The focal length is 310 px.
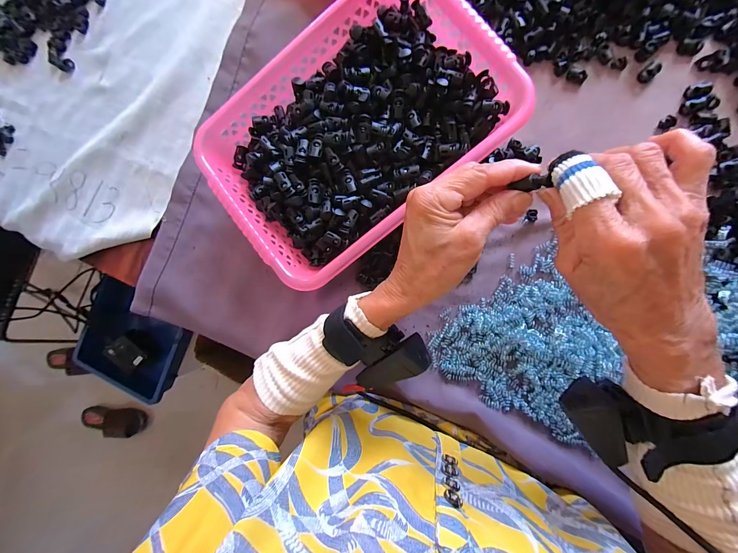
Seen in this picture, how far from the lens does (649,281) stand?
0.167 m

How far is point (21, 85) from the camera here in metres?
0.475

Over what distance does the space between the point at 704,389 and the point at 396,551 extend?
210 millimetres

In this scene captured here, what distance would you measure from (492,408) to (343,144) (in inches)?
13.31

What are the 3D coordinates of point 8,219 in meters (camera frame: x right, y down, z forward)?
(-0.539, -0.086, 0.469)

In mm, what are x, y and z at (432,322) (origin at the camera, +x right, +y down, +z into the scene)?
(76, 55, 376)

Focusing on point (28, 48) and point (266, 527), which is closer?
point (266, 527)

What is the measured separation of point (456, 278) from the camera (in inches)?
8.59

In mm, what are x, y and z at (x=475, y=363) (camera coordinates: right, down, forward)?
(124, 101, 364)

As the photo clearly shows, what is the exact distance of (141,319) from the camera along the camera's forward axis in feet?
2.561

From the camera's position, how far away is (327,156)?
33.6cm

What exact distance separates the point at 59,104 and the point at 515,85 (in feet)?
2.049

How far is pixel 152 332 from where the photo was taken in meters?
0.764

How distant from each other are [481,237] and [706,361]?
0.503 feet

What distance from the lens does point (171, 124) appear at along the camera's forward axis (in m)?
0.433

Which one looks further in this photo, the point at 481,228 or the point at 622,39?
the point at 622,39

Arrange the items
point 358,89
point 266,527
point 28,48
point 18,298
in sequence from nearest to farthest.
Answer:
point 266,527
point 358,89
point 28,48
point 18,298

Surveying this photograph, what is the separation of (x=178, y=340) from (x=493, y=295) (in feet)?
2.251

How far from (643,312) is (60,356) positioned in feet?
4.757

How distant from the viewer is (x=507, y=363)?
1.175 feet

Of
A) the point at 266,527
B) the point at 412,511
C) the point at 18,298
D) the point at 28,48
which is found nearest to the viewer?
the point at 266,527

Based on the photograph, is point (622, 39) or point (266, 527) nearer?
point (266, 527)

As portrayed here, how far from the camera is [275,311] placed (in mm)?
400
